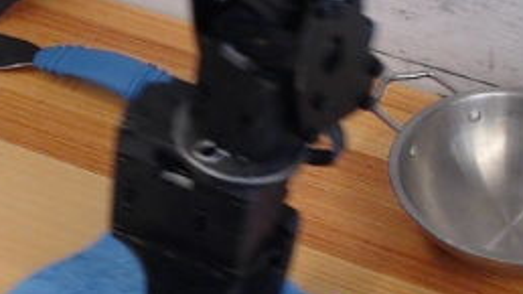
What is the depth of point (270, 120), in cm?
34.3
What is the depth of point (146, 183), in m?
0.375
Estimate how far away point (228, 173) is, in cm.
35.2
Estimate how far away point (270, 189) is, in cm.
37.5
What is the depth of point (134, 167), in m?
0.372
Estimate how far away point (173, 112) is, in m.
0.370
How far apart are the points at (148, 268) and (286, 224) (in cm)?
6.5
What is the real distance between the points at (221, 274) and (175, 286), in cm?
1.6
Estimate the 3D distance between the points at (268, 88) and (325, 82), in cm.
1.6
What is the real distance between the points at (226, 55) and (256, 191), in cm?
4.3
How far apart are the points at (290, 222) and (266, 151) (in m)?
0.081
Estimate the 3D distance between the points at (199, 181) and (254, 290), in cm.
8.8
